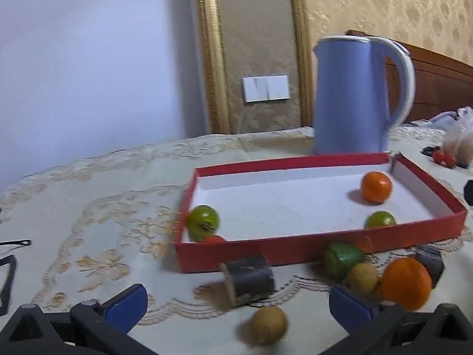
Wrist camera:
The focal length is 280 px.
The blue kettle at pixel <354, 95> is the target; the vertical direction the large orange at pixel <405, 287> needs to travel in the image is up.
Left/right direction to push the large orange at pixel <405, 287> to the small brown fruit at pixel <268, 324>: left.
If the green fruit at pixel <342, 256> were picked up and set down at the small red tomato at pixel <214, 239>, it would have traveled across the image to the left.
The way the blue kettle at pixel <354, 95> must go, vertically in the frame, to land at the green fruit at pixel <342, 256> is down.
For horizontal centring in the image, the blue kettle at pixel <354, 95> has to move to the left.
The depth of the small red tomato at pixel <214, 239> relative to the small brown fruit at pixel <268, 324>, from the camera's perspective: farther.
